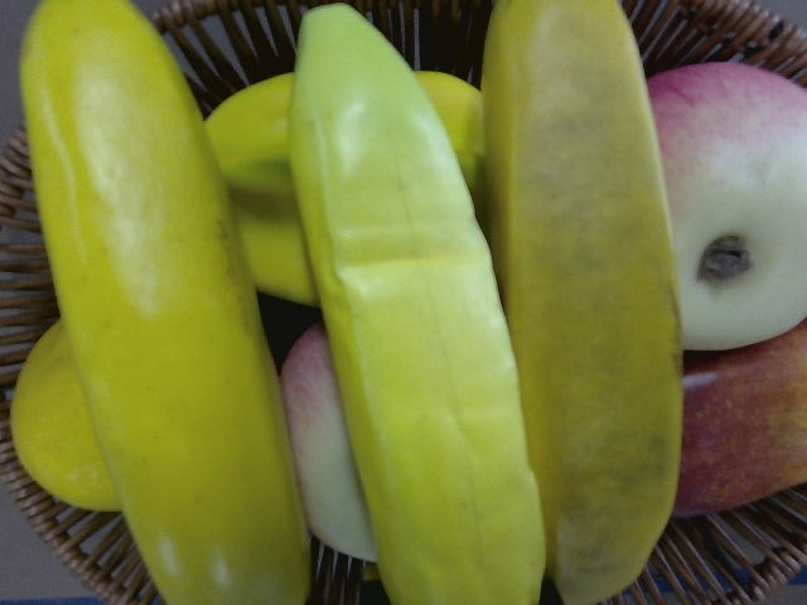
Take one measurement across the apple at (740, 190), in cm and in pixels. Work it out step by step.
Physical size ~ 7.6 cm
Edges: (723, 63), (761, 339)
Size in the image = sqrt((761 - 723)**2 + (339 - 63)**2) = 279 px
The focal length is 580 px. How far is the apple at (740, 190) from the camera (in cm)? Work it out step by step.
Depth = focal length * physical size / size in the image = 580 * 7.6 / 279 = 15.8 cm
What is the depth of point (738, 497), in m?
0.180
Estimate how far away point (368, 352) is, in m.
0.110
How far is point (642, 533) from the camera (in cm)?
13.6
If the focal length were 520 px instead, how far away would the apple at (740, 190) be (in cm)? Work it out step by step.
Depth = focal length * physical size / size in the image = 520 * 7.6 / 279 = 14.2 cm
